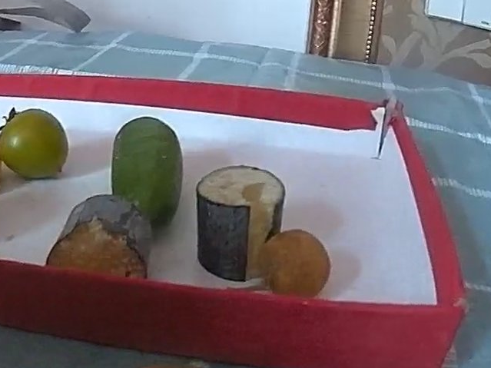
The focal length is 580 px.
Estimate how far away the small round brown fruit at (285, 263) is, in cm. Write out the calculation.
True span: about 2.6 cm
Endpoints: (260, 263), (330, 263)
Span in the image = 330 - 260 = 70 px
Depth = focal length * true span / span in the image = 580 * 2.6 / 70 = 21.5 cm
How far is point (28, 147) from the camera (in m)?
0.276
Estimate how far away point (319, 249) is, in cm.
20.5
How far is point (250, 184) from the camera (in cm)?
22.2
